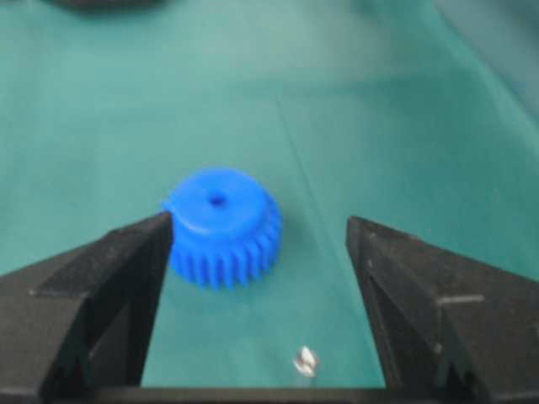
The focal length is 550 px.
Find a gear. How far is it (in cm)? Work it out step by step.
Position in the image: (227, 222)
Edge pixels: (216, 169), (232, 286)
Apparent size = √((232 - 216)² + (286 - 169)²) = 118 px
Physical size ≈ 7.8 cm
Distance = focal length · physical size / apparent size = 550 · 7.8 / 118 = 36.4 cm
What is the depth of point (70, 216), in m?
0.395
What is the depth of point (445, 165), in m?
0.438
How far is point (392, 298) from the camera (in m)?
0.123
